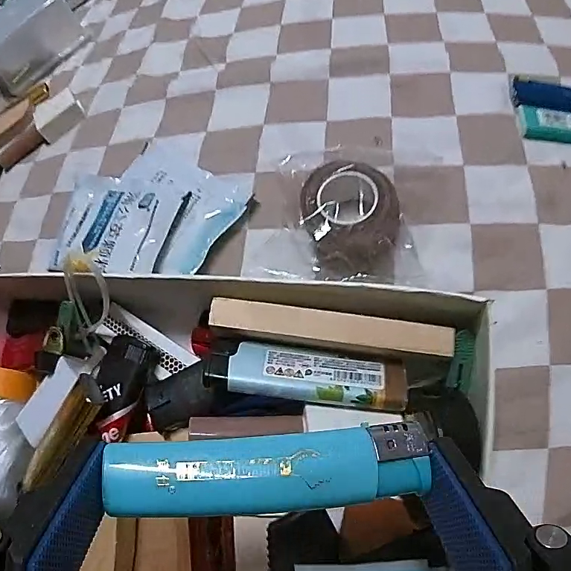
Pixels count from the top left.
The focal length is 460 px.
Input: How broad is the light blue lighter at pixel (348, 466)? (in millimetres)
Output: Looks like 19 millimeters.
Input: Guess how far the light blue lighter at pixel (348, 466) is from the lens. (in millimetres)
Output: Approximately 104 millimeters.
